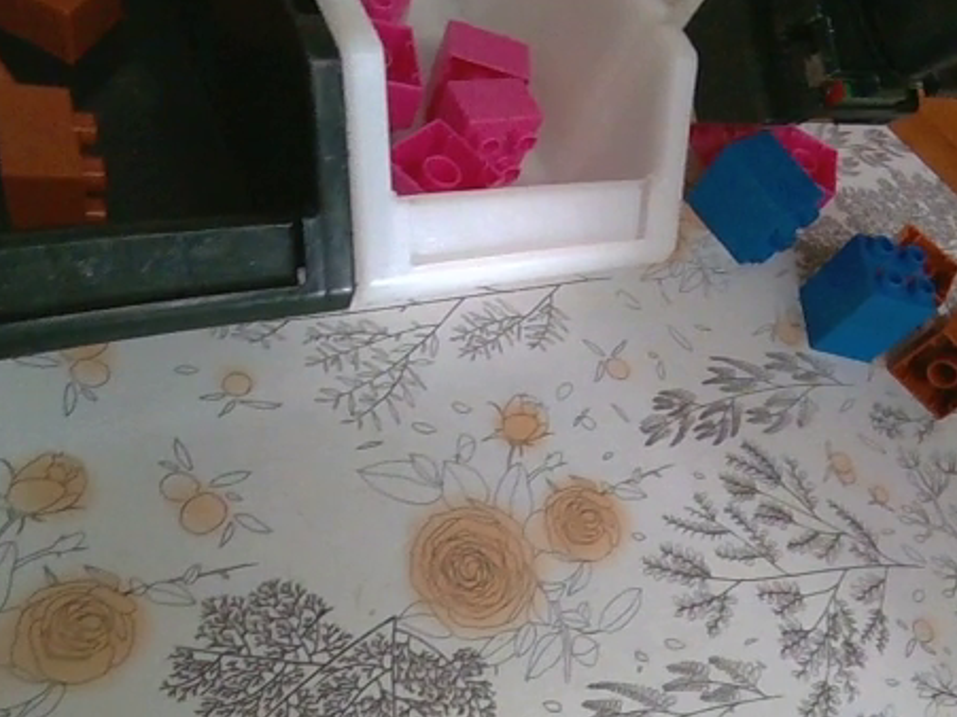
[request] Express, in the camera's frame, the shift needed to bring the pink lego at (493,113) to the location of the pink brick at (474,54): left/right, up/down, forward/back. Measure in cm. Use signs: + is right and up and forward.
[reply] (-0.7, +2.6, +1.0)
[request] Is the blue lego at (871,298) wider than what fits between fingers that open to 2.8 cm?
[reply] yes
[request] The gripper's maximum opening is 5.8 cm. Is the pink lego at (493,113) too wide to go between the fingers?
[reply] no
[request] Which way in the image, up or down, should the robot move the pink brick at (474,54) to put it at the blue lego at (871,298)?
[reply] down
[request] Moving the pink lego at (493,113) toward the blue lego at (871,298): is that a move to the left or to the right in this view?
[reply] right
